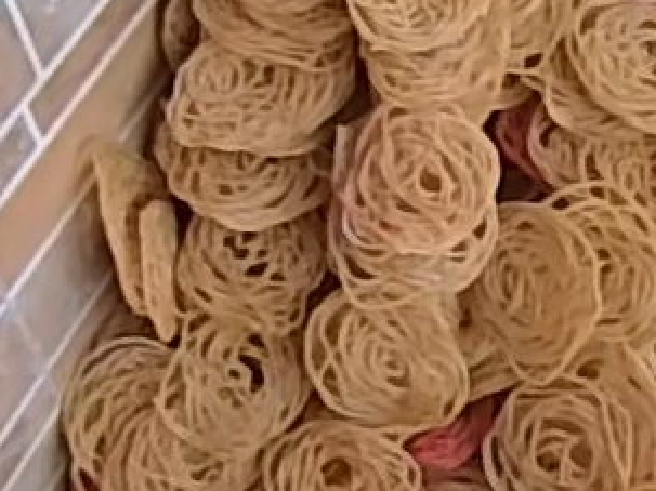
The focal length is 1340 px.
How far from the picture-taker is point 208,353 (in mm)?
540

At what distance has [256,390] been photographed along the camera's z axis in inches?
21.18

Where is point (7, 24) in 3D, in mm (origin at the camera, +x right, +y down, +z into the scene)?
(-104, -72, 448)

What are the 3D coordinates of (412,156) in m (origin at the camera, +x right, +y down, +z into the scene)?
(0.031, -0.033, 0.497)

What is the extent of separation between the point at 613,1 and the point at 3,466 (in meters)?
0.298

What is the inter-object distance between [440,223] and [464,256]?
0.021 metres

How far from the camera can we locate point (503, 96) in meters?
0.526

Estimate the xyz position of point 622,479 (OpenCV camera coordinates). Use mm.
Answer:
(115, 92, 520)

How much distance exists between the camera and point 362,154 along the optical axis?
50.3 centimetres

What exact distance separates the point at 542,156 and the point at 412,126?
0.058 meters

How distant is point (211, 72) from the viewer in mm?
515

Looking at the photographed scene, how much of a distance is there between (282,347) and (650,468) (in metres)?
0.152

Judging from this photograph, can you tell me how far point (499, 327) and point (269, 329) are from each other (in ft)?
0.296

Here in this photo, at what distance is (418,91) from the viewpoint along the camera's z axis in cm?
48.6

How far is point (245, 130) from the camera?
51.2 centimetres

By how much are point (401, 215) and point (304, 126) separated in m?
0.054

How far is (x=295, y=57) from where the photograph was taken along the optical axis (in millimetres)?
509

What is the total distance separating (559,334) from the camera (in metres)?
0.498
